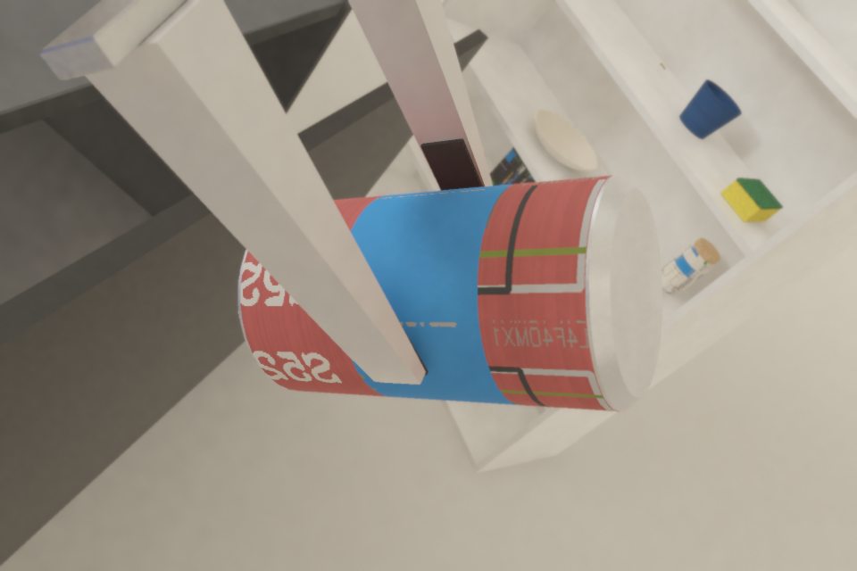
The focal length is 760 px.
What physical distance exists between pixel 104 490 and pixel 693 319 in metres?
0.993

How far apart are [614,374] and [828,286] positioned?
424.9cm

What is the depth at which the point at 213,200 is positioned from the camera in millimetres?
164

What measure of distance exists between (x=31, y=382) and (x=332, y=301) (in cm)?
40.7

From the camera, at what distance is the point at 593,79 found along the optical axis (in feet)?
5.729

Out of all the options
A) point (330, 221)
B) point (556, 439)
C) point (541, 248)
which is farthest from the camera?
point (556, 439)

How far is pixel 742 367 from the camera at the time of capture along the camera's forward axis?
8.909 ft

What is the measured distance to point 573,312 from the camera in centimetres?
18.8

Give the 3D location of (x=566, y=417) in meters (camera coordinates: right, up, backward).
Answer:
(0.278, -0.267, -1.537)

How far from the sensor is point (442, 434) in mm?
1628

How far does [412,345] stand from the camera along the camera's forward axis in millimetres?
209

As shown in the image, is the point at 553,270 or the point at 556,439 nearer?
the point at 553,270

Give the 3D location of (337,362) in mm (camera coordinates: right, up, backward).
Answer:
(-27, -23, -230)

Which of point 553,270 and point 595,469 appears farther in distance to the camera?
point 595,469

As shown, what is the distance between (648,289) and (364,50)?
2.450 meters

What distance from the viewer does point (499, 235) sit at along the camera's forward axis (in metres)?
0.201

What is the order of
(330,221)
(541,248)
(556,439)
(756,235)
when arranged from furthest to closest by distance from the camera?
(556,439), (756,235), (541,248), (330,221)

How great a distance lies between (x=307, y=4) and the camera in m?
1.095

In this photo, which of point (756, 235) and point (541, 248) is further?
point (756, 235)

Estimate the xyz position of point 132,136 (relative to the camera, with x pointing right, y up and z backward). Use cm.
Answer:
(-56.5, 28.4, -145.5)

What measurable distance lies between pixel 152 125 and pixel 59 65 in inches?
0.84

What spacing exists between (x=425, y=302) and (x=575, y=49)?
1.706 metres

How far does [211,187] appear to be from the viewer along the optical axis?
161 millimetres
